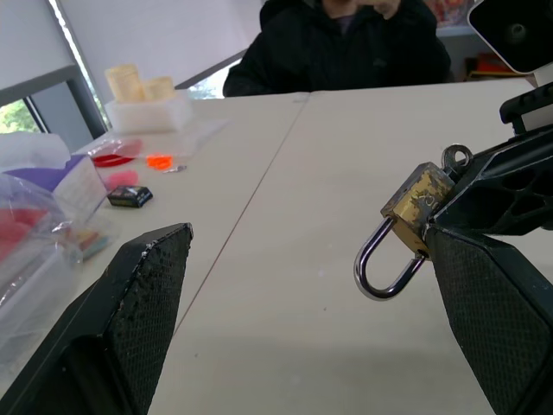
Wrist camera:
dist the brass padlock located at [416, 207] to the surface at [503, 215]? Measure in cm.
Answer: 2.5 centimeters
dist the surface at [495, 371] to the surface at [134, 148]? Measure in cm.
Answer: 53.5 centimeters
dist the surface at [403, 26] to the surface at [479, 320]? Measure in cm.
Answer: 91.4 centimeters
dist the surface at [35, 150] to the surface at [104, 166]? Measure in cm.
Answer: 13.8 centimeters
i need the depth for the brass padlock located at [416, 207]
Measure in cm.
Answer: 10.8 centimeters
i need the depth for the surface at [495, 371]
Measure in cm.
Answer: 6.9 centimeters
